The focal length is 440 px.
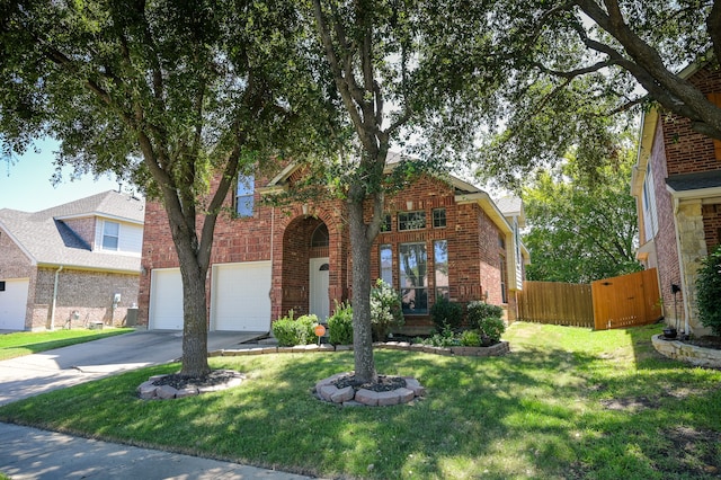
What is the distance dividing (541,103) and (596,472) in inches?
305

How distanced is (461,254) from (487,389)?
6.00 metres

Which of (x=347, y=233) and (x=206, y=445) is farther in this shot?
(x=347, y=233)

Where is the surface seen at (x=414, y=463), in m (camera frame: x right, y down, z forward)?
(0.50, 2.08, 4.10)

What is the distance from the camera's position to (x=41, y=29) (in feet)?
23.0

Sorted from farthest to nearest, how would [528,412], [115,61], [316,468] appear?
[115,61] > [528,412] > [316,468]

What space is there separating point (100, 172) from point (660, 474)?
11041mm

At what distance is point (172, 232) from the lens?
7.93 m

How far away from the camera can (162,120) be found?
285 inches

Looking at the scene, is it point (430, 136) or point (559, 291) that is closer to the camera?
point (430, 136)

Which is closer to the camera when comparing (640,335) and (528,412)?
(528,412)

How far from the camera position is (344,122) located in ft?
28.7

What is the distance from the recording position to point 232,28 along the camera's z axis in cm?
826

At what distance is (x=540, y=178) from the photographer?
1154 centimetres

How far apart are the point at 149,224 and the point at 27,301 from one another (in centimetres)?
777

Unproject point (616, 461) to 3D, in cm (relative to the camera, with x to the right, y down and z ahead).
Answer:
(231, 199, 397)

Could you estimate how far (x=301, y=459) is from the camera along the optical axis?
14.2ft

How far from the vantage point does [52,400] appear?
689cm

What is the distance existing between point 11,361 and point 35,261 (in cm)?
977

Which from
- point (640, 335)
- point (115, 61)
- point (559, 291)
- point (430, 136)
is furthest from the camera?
point (559, 291)

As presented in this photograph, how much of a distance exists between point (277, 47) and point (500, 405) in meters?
7.24

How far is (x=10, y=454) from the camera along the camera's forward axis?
4.88 metres

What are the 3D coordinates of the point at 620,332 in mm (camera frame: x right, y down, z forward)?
(8065, 2887, 13703)
